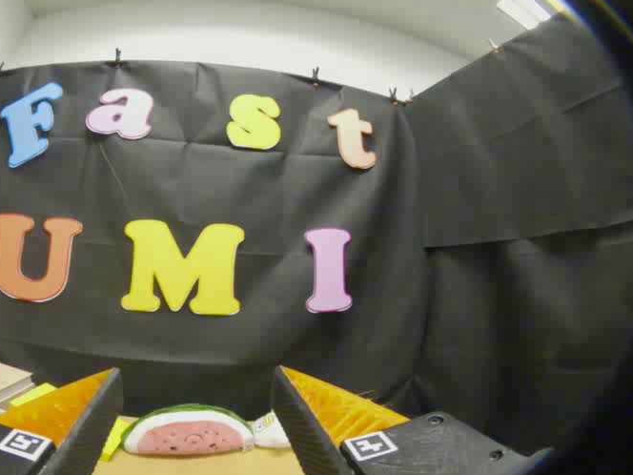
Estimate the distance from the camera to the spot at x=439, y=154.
43.8 in.
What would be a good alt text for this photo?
A robot gripper's orange-and-black fingers point toward a table in front of a black curtain decorated with colorful letters.
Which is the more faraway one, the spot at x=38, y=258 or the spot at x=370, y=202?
The spot at x=370, y=202.
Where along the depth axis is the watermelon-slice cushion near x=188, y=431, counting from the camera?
19.0 in.
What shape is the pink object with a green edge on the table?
It is roughly a half circle, with a curved top and a flatter bottom.
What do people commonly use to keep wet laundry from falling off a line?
Clothes pegs
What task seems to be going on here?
The gripper may be about to handle something on the table, but it isn't holding anything yet, so the exact task isn't clear.
